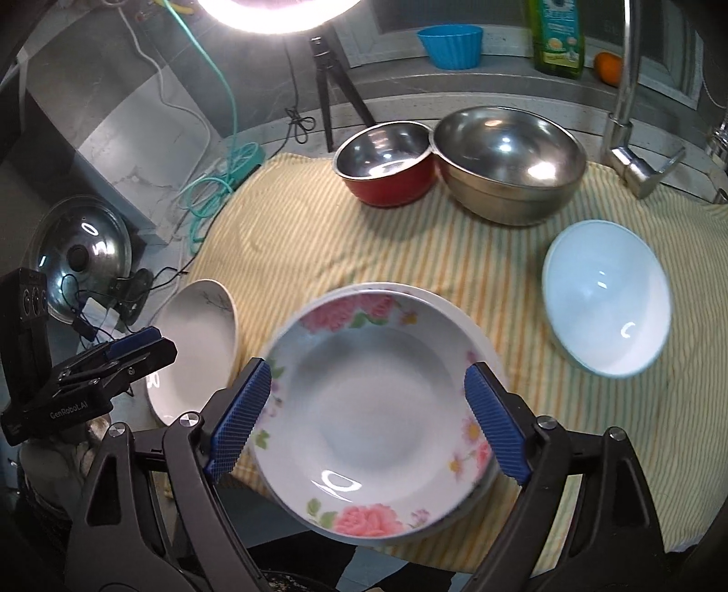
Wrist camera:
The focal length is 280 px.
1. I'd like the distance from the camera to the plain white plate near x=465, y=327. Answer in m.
0.179m
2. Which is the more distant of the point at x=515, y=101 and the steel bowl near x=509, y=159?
The point at x=515, y=101
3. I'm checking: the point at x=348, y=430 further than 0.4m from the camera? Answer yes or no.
No
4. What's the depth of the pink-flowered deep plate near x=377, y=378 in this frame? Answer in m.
0.207m
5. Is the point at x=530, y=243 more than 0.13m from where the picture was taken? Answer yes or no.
Yes
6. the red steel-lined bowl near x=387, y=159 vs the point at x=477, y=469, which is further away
The red steel-lined bowl near x=387, y=159
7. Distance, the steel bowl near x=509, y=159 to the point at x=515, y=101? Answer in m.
0.203m
